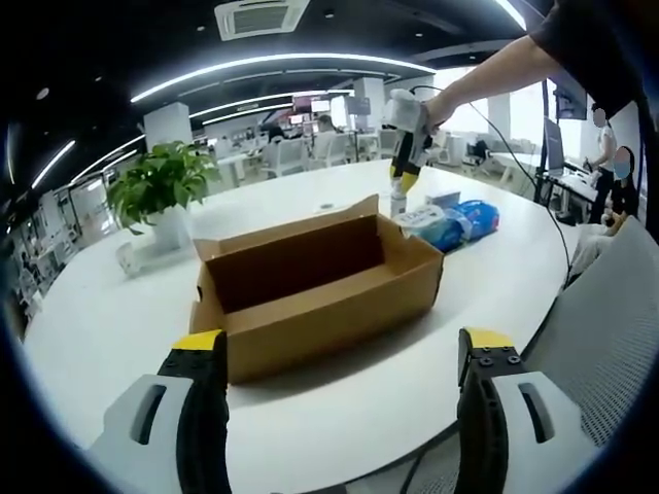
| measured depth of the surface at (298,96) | 3.038 metres |
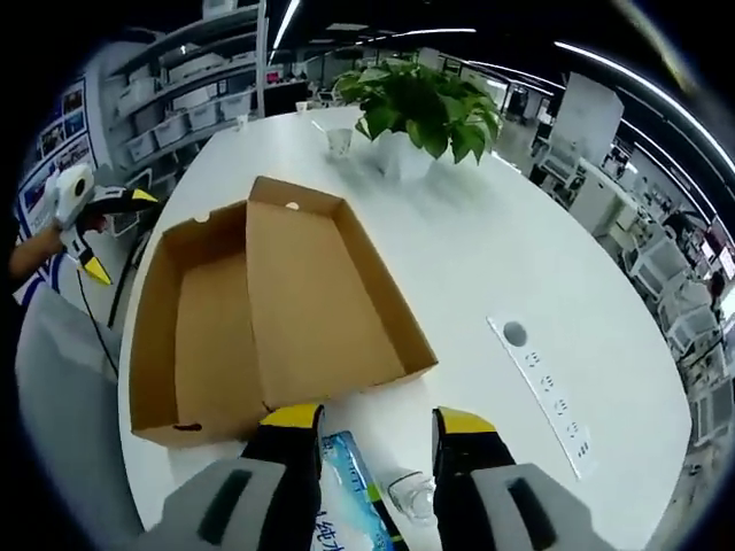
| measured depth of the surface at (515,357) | 0.280 metres |
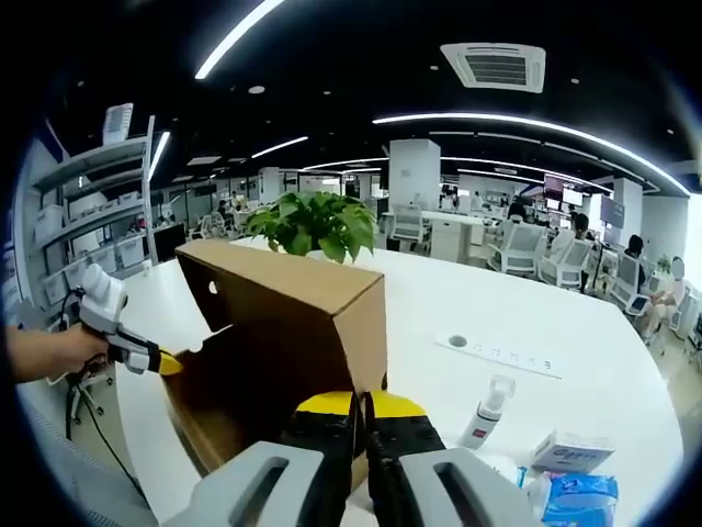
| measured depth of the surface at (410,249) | 3.595 metres |
